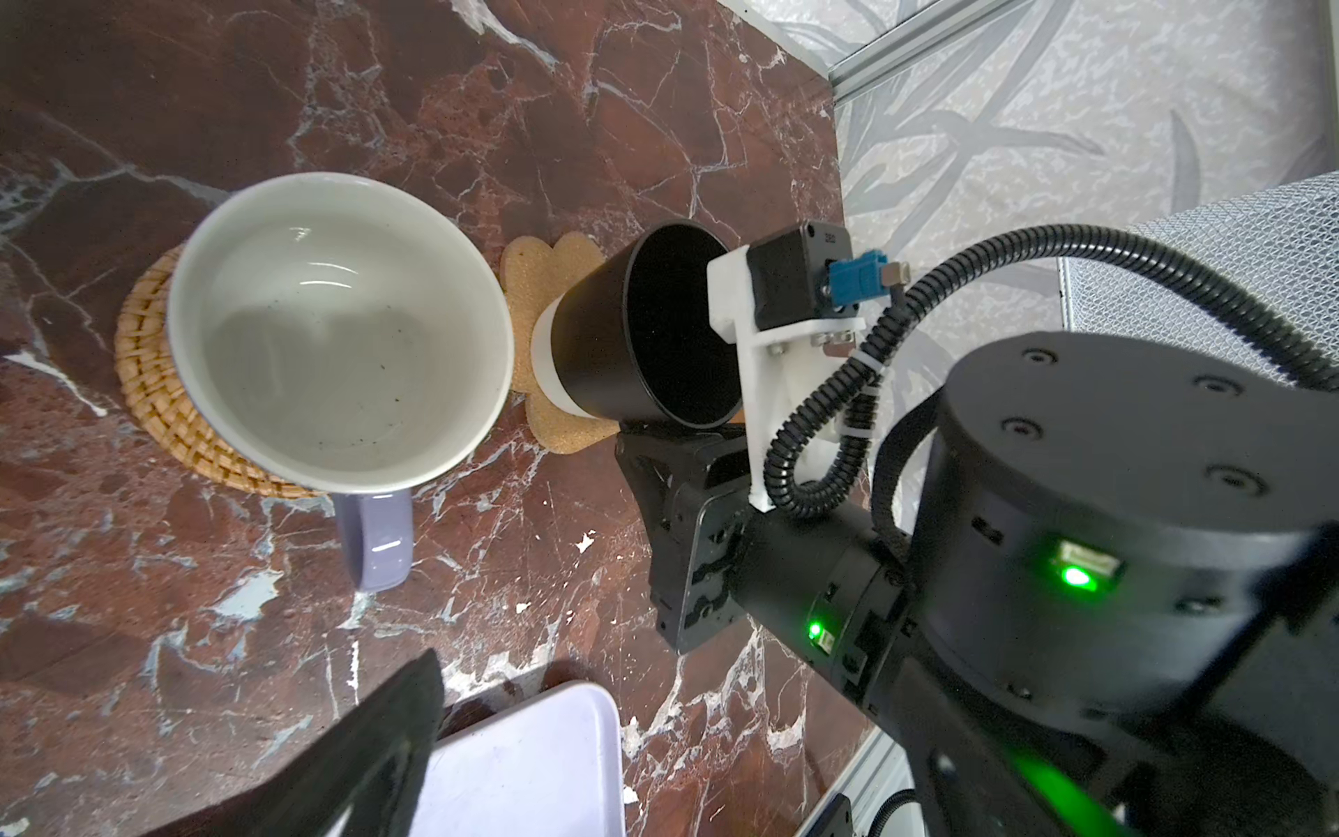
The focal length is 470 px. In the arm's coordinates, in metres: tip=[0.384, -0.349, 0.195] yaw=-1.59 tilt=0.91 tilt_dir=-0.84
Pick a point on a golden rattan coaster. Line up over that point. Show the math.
Golden rattan coaster: pixel (155, 377)
Spot straight below the gripper: (398, 563)
Error right in the image ≈ -0.084 m
Error up in the image ≈ 0.073 m
Image right, in the arm's axes = (cos(yaw), sin(yaw)) = (cos(-1.59), sin(-1.59)) = (-0.019, -1.000)
Image up, in the arm's axes = (-sin(yaw), cos(yaw)) = (1.000, -0.019)
Move = error right × image right + error up × image up = -0.084 × (-0.019, -1.000) + 0.073 × (1.000, -0.019) = (0.075, 0.083) m
New position = tip + move = (0.384, -0.349) + (0.075, 0.083) = (0.459, -0.266) m
Length of the move = √(0.075² + 0.083²) = 0.112 m
Lined up before moving (within 0.02 m)? 0.112 ≥ 0.02, so no
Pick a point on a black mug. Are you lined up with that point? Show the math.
Black mug: pixel (602, 340)
Spot straight below the gripper: (398, 563)
Error right in the image ≈ 0.051 m
Error up in the image ≈ 0.094 m
Image right, in the arm's axes = (cos(yaw), sin(yaw)) = (cos(-1.59), sin(-1.59)) = (-0.019, -1.000)
Image up, in the arm's axes = (-sin(yaw), cos(yaw)) = (1.000, -0.019)
Move = error right × image right + error up × image up = 0.051 × (-0.019, -1.000) + 0.094 × (1.000, -0.019) = (0.093, -0.053) m
New position = tip + move = (0.384, -0.349) + (0.093, -0.053) = (0.477, -0.402) m
Length of the move = √(0.093² + (-0.053)²) = 0.107 m
Lined up (within 0.02 m)? 0.107 ≥ 0.02, so no
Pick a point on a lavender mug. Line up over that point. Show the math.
Lavender mug: pixel (340, 333)
Spot straight below the gripper: (398, 563)
Error right in the image ≈ -0.031 m
Error up in the image ≈ 0.097 m
Image right, in the arm's axes = (cos(yaw), sin(yaw)) = (cos(-1.59), sin(-1.59)) = (-0.019, -1.000)
Image up, in the arm's axes = (-sin(yaw), cos(yaw)) = (1.000, -0.019)
Move = error right × image right + error up × image up = -0.031 × (-0.019, -1.000) + 0.097 × (1.000, -0.019) = (0.098, 0.029) m
New position = tip + move = (0.384, -0.349) + (0.098, 0.029) = (0.482, -0.320) m
Length of the move = √(0.098² + 0.029²) = 0.102 m
Lined up before moving (within 0.02 m)? 0.102 ≥ 0.02, so no
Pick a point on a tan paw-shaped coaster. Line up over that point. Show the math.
Tan paw-shaped coaster: pixel (551, 257)
Spot straight below the gripper: (398, 563)
Error right in the image ≈ 0.072 m
Error up in the image ≈ 0.160 m
Image right, in the arm's axes = (cos(yaw), sin(yaw)) = (cos(-1.59), sin(-1.59)) = (-0.019, -1.000)
Image up, in the arm's axes = (-sin(yaw), cos(yaw)) = (1.000, -0.019)
Move = error right × image right + error up × image up = 0.072 × (-0.019, -1.000) + 0.160 × (1.000, -0.019) = (0.159, -0.075) m
New position = tip + move = (0.384, -0.349) + (0.159, -0.075) = (0.543, -0.424) m
Length of the move = √(0.159² + (-0.075)²) = 0.176 m
Lined up before moving (within 0.02 m)? 0.176 ≥ 0.02, so no
